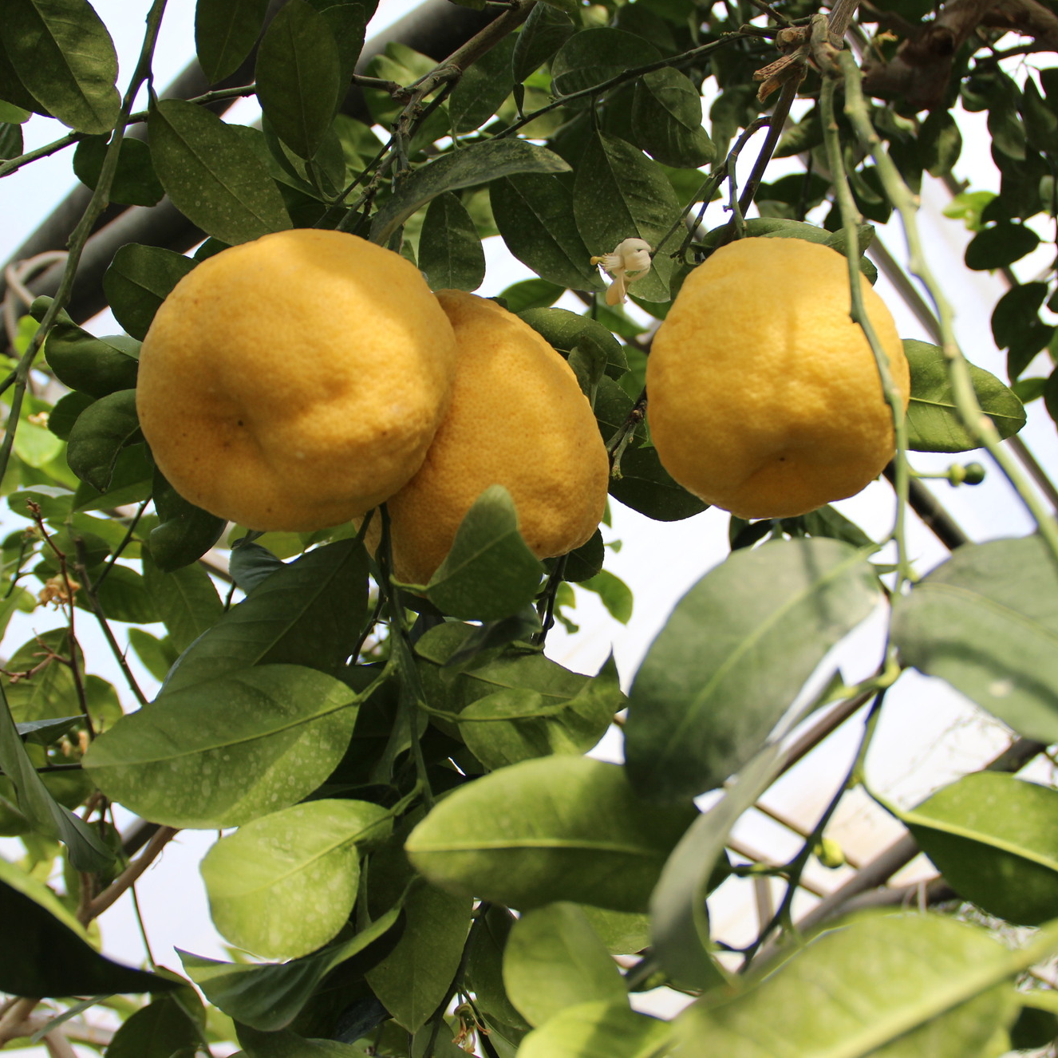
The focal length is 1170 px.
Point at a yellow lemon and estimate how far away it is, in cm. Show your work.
Location: (295, 380)
Endpoints: (155, 459), (436, 299)
Span in pixels = √((436 − 155)² + (459 − 299)²) = 323 px
Real span ≈ 10.6 cm
Depth = focal length × real span ÷ span in pixels = 1170 × 10.6 ÷ 323 = 38.4 cm
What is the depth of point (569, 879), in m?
0.279
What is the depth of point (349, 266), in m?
0.388
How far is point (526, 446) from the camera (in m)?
0.426
